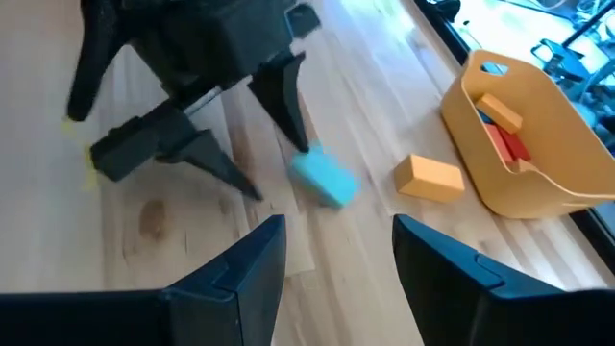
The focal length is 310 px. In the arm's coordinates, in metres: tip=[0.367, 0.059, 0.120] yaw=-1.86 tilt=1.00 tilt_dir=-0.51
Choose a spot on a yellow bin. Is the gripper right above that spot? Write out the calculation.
Yellow bin: pixel (524, 159)
Where the gripper would land: (267, 307)
Error right in the image ≈ 0.317 m
Error up in the image ≈ 0.199 m
Image right, in the arm's axes = (cos(yaw), sin(yaw)) = (cos(-1.86), sin(-1.86)) = (-0.285, -0.958)
Image up, in the arm's axes = (-sin(yaw), cos(yaw)) = (0.958, -0.285)
Move = error right × image right + error up × image up = 0.317 × (-0.285, -0.958) + 0.199 × (0.958, -0.285) = (0.100, -0.360) m
Goal = tip + move = (0.367, 0.059) + (0.100, -0.360) = (0.467, -0.301) m
Distance to move = √(0.100² + (-0.360)²) = 0.374 m
Lined up (within 0.02 m)? 0.374 ≥ 0.02, so no
